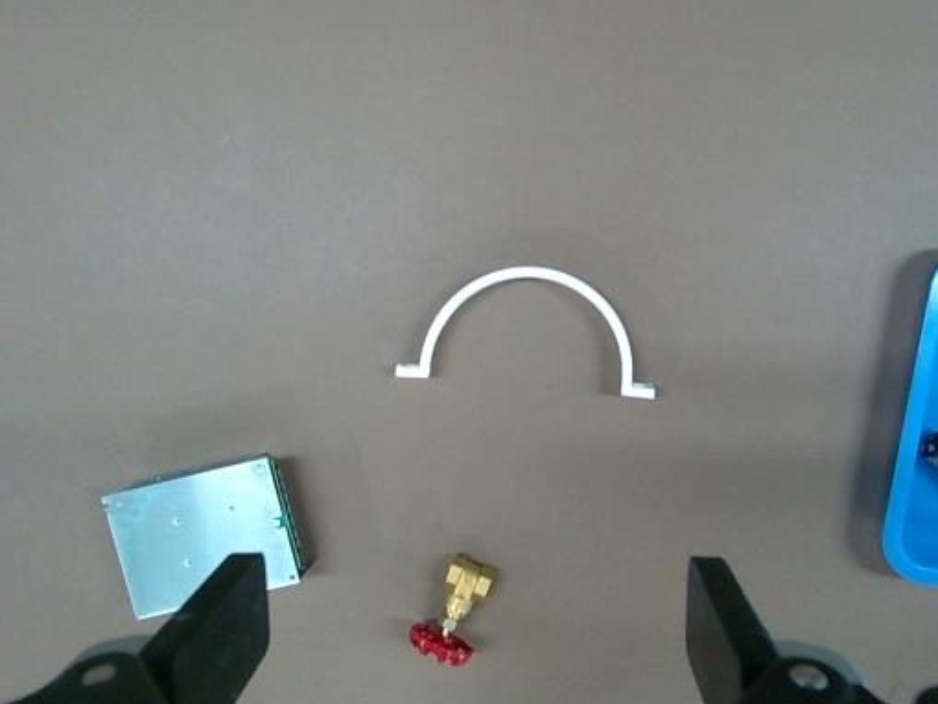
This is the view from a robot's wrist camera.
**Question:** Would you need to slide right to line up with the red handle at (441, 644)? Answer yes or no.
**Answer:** no

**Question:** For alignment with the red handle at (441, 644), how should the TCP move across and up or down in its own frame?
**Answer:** left by 52 mm and down by 214 mm

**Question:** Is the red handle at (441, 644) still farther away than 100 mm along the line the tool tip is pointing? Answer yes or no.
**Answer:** yes

